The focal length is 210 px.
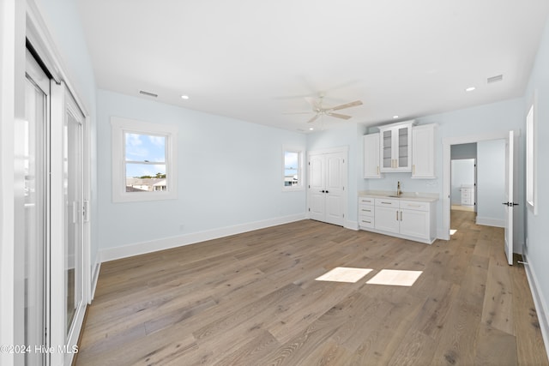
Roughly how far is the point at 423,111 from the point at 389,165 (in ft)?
4.19

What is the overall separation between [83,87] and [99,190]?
1821 mm

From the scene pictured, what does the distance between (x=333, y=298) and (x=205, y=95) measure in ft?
11.2

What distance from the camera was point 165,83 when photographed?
302cm

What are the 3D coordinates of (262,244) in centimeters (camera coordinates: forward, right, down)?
(408, -24, 119)

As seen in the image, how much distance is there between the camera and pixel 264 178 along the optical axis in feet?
17.8

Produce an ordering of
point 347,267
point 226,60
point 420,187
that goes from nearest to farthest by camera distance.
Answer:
point 226,60 → point 347,267 → point 420,187

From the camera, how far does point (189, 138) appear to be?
411 centimetres

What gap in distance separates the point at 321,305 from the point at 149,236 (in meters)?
3.06

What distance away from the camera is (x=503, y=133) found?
143 inches

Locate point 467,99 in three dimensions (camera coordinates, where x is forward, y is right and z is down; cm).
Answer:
(357, 326, -141)

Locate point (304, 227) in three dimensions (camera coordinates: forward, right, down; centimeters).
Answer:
(541, 76, 114)

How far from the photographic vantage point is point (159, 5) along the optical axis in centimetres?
167

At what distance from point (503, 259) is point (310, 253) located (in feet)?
9.71

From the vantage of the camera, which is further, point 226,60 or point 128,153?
point 128,153

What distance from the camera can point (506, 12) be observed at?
5.64ft

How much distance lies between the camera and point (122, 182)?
343 centimetres

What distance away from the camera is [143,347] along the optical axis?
5.44ft

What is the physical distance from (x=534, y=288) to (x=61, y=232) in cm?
436

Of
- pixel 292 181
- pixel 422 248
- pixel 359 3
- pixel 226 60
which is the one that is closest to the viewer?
pixel 359 3

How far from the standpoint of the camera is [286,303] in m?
2.22
